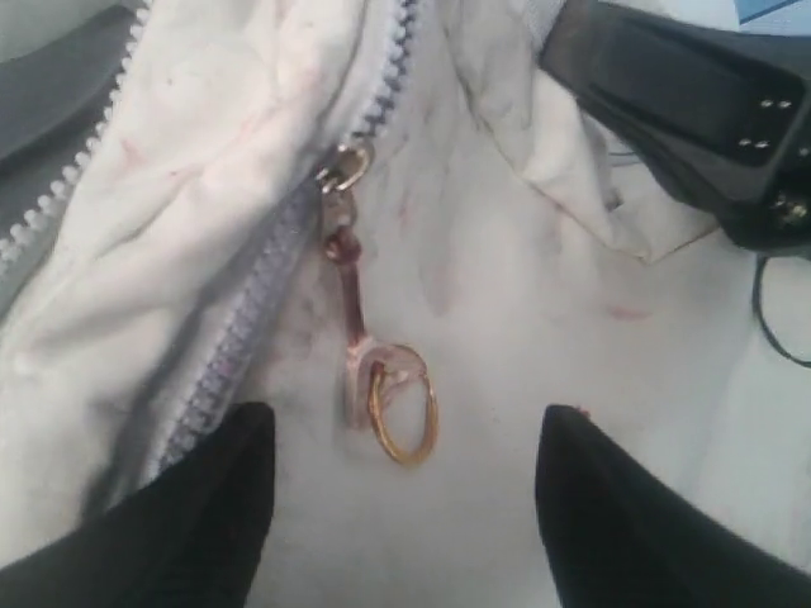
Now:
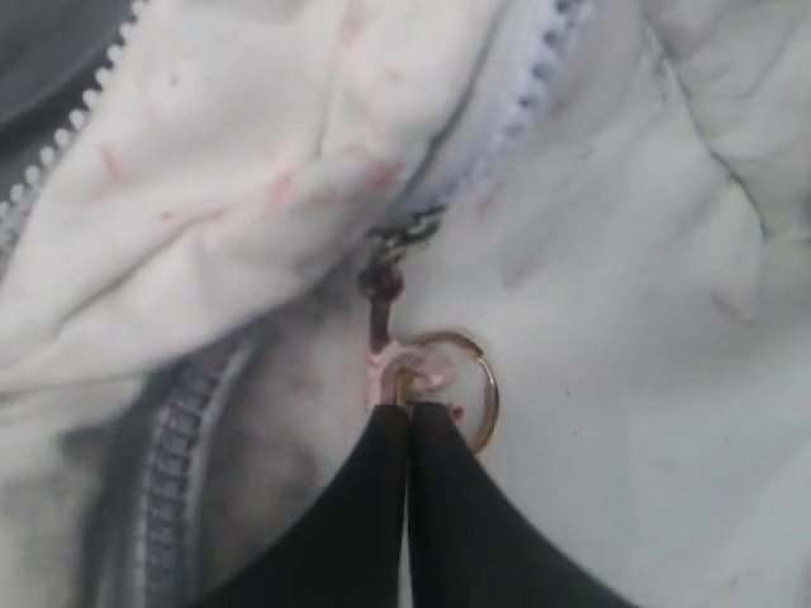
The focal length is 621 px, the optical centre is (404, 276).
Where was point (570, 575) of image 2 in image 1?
on the gripper
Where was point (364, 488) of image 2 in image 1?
on the gripper
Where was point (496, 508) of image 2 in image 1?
on the gripper
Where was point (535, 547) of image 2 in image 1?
on the gripper
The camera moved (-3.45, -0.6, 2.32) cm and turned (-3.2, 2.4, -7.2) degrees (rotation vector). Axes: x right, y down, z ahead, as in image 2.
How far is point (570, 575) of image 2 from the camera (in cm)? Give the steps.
Same point in image 1: it moves with the camera, so can't triangulate
Depth by eye ≈ 6.7 cm
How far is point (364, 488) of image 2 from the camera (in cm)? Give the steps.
Same point in image 1: it moves with the camera, so can't triangulate
Depth by eye ≈ 8.4 cm
